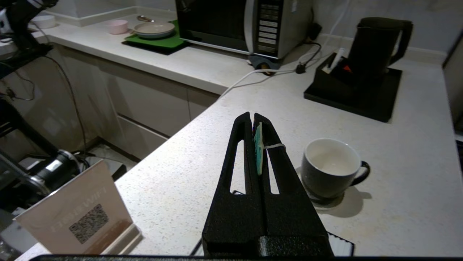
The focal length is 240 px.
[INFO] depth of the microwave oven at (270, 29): 83 centimetres
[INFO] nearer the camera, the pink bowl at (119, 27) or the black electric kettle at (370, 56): the black electric kettle
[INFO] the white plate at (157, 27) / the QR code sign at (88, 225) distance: 105 centimetres
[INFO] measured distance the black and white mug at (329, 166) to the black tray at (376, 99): 40 centimetres
